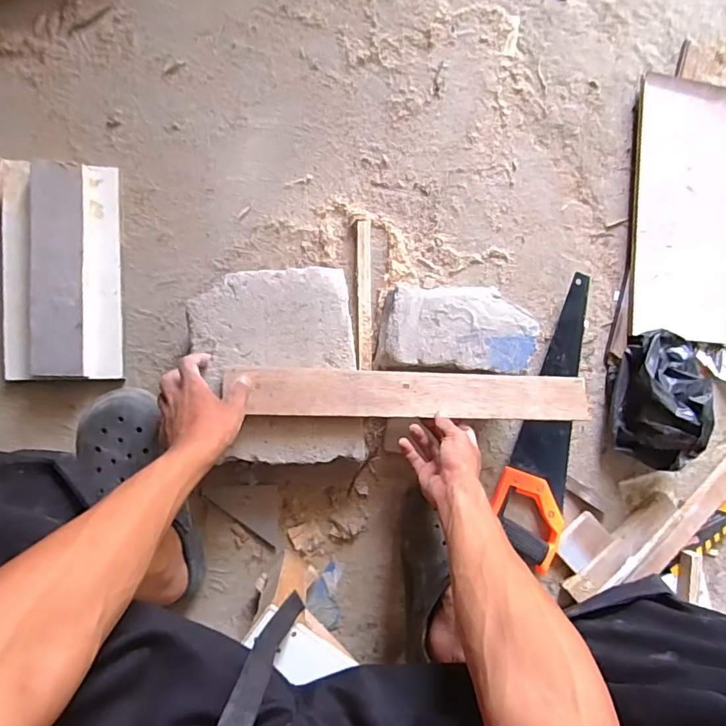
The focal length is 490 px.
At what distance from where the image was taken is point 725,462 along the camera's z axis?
2.425ft

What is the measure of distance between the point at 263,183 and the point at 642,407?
0.633 metres

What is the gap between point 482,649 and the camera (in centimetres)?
34.2

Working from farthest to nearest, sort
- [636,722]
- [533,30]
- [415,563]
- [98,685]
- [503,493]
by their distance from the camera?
[533,30] → [503,493] → [415,563] → [98,685] → [636,722]

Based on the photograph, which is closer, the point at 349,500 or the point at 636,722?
the point at 636,722

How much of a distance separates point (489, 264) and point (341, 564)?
48.5 cm

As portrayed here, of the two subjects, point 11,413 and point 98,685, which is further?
point 11,413

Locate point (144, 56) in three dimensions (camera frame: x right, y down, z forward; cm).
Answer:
(-28.7, -40.4, 70.7)

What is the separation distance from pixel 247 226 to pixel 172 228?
9.6cm

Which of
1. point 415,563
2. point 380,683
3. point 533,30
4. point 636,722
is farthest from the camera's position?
point 533,30

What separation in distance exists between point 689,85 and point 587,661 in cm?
85.2

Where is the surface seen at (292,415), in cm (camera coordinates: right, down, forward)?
(-8.5, 6.6, 61.7)

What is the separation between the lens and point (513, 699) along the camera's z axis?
0.974 ft

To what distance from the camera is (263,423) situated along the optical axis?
618 millimetres

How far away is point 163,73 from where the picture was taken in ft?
2.322

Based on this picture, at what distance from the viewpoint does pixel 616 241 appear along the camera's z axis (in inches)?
29.69

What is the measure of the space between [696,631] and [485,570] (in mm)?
168

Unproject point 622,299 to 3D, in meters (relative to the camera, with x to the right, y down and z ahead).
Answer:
(0.401, -0.096, 0.742)

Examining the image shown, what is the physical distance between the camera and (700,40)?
0.778 m

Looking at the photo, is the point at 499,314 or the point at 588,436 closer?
the point at 499,314

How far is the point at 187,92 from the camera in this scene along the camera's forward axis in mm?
709

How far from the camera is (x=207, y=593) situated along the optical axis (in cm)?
67.2

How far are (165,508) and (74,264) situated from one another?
390 mm
